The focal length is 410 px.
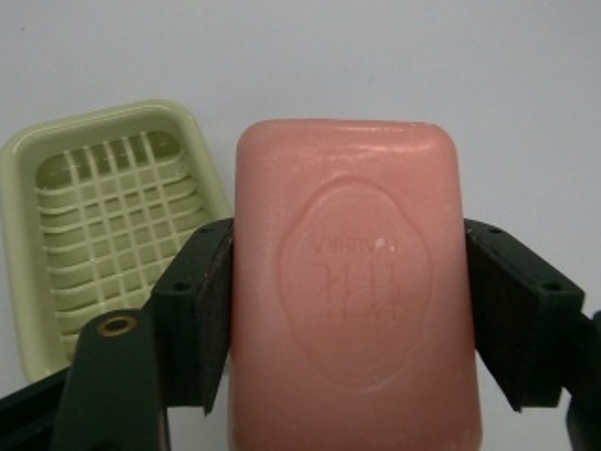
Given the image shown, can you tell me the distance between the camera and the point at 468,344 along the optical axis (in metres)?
0.082

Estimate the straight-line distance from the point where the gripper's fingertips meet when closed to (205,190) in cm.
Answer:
8.3

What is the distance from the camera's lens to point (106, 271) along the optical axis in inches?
6.64

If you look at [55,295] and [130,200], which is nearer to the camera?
[55,295]

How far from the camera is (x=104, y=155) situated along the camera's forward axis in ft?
0.634

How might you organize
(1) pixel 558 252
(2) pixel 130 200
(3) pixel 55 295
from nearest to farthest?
(3) pixel 55 295 < (2) pixel 130 200 < (1) pixel 558 252

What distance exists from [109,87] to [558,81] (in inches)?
11.35

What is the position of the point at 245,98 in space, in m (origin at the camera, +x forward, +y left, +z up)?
(0.239, 0.032, 0.074)

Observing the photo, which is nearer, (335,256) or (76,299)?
(335,256)

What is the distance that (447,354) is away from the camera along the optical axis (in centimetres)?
7.9

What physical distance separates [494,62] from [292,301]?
0.269 m

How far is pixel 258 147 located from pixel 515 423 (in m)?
0.170

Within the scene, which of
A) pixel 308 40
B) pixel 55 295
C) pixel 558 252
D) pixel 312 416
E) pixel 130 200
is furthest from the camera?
pixel 308 40

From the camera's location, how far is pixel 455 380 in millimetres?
79

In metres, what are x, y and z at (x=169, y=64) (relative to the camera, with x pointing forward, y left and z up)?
(0.244, 0.078, 0.096)

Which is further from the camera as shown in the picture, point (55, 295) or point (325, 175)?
point (55, 295)

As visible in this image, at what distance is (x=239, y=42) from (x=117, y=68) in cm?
7.5

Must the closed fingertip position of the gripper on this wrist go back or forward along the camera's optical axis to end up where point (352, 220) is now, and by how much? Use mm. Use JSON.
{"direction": "back", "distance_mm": 31}

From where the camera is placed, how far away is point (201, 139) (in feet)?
0.608

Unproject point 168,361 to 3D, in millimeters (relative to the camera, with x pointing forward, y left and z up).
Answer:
(69, 23, -23)

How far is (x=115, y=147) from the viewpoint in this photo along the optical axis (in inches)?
7.65

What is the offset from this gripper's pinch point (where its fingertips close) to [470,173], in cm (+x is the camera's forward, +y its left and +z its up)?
(11.9, -8.7, 3.7)

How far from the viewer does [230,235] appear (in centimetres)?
9.0

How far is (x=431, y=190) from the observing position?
0.085m

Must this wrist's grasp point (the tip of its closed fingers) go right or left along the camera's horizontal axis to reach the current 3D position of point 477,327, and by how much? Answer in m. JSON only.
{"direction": "right", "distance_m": 0.027}

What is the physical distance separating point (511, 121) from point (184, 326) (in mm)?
254
